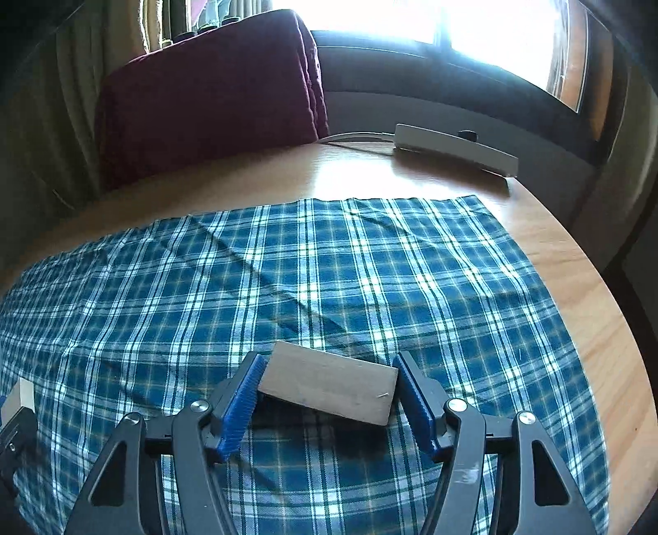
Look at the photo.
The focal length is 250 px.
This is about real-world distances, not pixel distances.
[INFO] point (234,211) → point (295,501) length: 0.21 meters
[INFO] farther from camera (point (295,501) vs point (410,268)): point (410,268)
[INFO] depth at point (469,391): 0.10 meters
